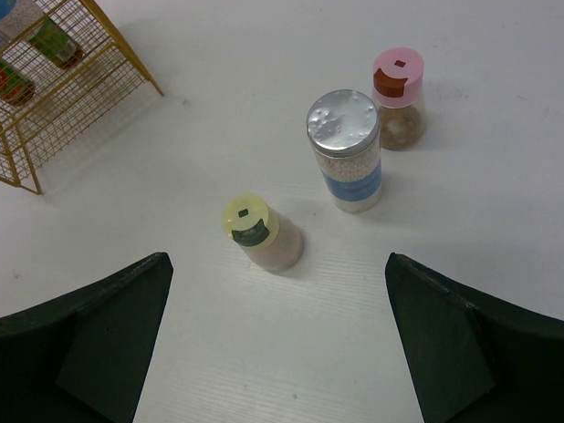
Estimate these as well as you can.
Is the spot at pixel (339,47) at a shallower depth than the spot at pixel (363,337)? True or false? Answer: False.
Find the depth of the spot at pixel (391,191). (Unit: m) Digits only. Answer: 0.406
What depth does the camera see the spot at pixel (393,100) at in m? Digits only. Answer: 0.346
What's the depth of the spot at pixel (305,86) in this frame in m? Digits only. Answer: 0.485
